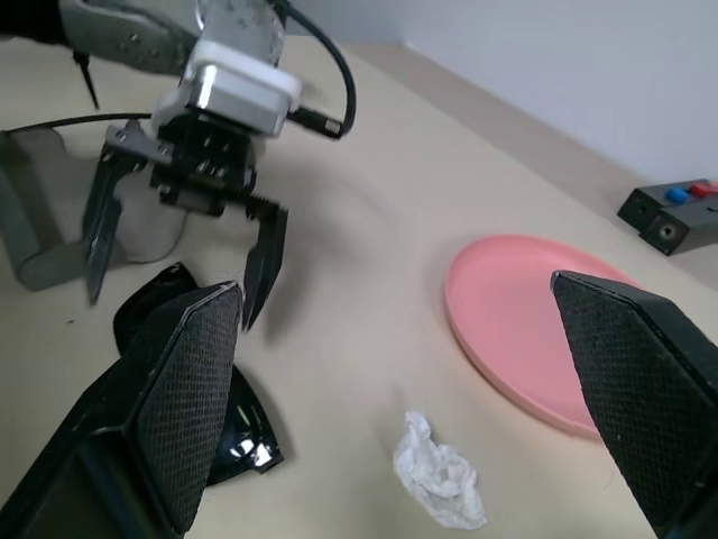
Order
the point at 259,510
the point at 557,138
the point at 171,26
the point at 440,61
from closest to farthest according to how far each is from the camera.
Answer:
the point at 259,510 < the point at 171,26 < the point at 557,138 < the point at 440,61

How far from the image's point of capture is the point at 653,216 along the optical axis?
493 millimetres

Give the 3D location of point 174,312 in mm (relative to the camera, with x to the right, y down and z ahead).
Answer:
(-31, 7, 75)

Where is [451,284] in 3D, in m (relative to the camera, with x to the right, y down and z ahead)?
(0.075, 0.012, 0.347)

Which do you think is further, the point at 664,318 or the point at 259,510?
the point at 259,510

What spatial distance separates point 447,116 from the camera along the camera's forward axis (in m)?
0.670

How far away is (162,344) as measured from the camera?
6.8 cm

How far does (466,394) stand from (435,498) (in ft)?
0.254

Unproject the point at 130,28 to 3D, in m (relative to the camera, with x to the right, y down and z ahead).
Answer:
(-0.127, -0.136, 0.249)

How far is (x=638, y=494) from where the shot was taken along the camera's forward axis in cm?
7.1

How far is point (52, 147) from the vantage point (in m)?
0.380

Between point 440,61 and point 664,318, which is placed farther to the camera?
point 440,61

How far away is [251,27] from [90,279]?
0.170 metres

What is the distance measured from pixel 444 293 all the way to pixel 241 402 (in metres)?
0.168

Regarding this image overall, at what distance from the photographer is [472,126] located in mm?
660

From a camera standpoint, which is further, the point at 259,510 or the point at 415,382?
the point at 415,382

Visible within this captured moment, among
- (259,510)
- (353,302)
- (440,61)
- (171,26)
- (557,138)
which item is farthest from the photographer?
(440,61)

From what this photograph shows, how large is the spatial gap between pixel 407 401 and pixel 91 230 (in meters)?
0.196

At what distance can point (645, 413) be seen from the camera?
2.72 inches

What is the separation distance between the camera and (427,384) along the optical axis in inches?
11.05

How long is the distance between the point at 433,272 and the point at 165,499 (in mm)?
320

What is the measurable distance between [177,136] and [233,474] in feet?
0.549

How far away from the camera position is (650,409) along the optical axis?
6.8cm
